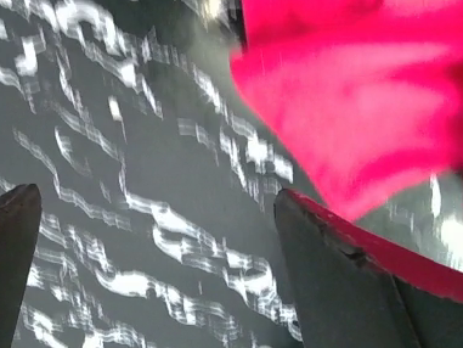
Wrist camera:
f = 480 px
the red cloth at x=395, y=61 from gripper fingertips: 10.0 cm
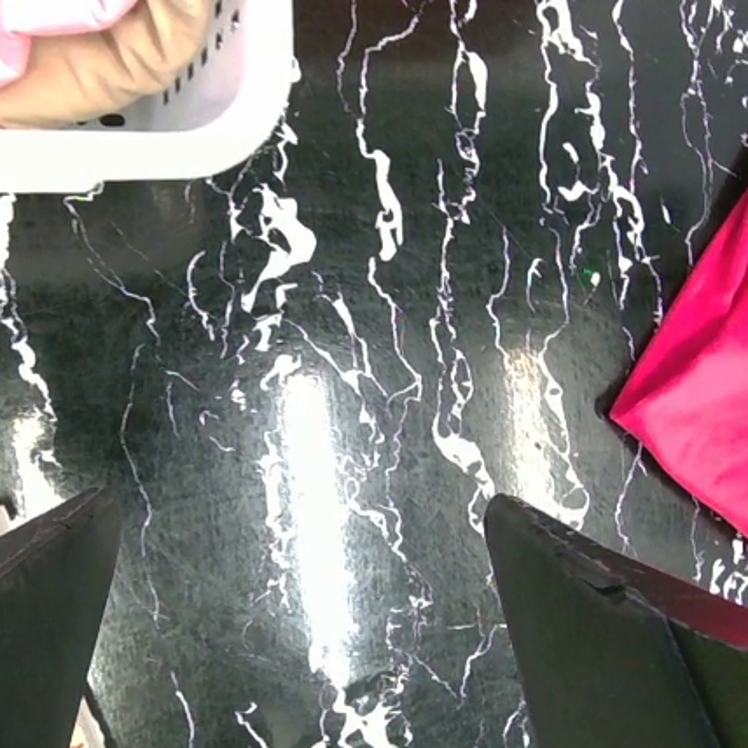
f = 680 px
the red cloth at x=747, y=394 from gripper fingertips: 33.6 cm
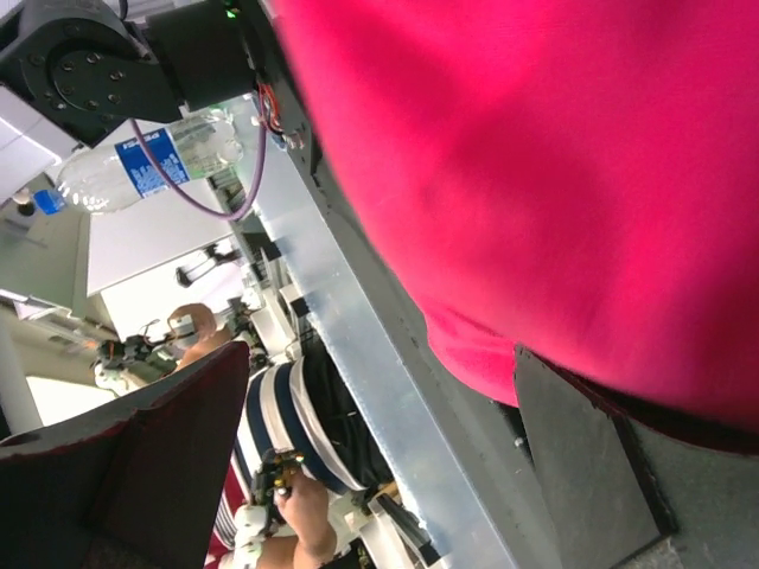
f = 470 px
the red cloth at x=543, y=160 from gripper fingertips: 7.9 cm
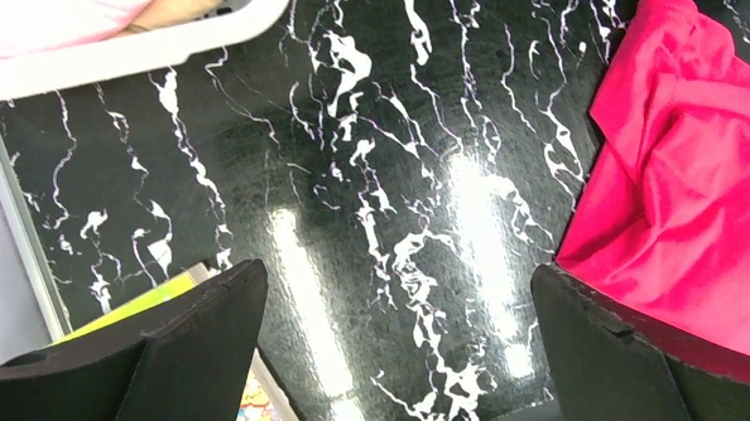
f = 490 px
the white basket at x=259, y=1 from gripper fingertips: 16.7 cm
